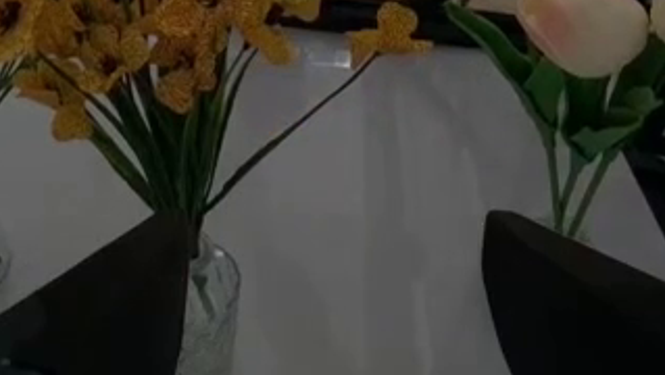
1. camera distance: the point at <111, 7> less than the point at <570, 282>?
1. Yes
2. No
2
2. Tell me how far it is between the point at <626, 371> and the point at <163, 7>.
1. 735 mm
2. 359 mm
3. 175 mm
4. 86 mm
3
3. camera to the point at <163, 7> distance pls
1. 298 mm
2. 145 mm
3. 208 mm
3
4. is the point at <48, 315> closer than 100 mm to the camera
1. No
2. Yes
2
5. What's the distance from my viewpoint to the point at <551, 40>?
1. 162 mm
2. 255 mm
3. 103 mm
2
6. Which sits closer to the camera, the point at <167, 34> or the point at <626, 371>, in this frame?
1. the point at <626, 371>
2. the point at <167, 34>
1
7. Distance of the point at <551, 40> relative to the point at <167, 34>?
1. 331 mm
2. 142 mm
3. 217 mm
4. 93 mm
2
